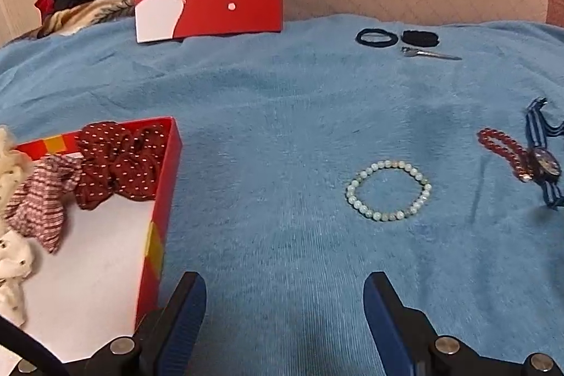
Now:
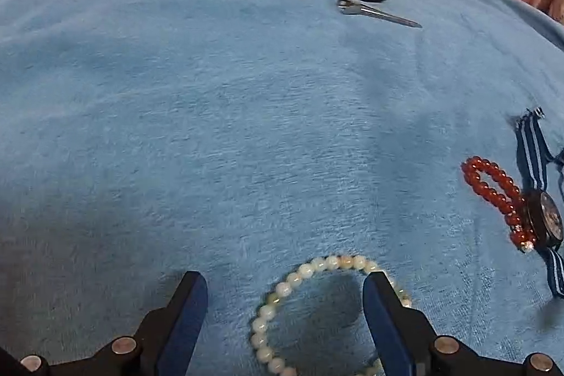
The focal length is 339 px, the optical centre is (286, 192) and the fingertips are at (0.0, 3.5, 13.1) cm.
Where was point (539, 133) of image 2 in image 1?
[540, 114]
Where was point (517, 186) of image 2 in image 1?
[521, 146]
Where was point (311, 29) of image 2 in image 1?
[383, 66]
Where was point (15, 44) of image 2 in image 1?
[206, 73]
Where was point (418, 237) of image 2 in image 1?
[440, 164]
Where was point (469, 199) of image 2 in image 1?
[480, 150]
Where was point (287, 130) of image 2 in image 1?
[365, 111]
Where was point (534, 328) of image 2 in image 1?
[529, 220]
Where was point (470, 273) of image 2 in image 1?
[475, 183]
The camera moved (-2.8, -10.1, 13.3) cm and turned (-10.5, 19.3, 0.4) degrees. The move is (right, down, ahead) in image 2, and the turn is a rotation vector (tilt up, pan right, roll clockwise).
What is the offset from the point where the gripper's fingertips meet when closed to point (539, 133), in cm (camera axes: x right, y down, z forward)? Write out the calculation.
Match in image 1: (540, 114)
Lens distortion: too large to triangulate
Depth ≈ 21.1 cm
Right of the camera ≈ 20.1 cm
Down from the camera ≈ -4.6 cm
Offset = (right, down, depth) - fingertips = (20.1, -4.6, 21.1) - (0.0, 3.5, 13.1) = (20.1, -8.1, 8.0) cm
Between the fingers? no
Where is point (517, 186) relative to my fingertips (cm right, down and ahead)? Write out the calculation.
Match in image 1: (521, 146)
Lens distortion: too large to triangulate
Depth ≈ 19.4 cm
Right of the camera ≈ 15.9 cm
Down from the camera ≈ -0.4 cm
Offset = (right, down, depth) - fingertips = (15.9, -0.4, 19.4) - (0.0, 3.5, 13.1) = (15.9, -3.9, 6.3) cm
Between the fingers? no
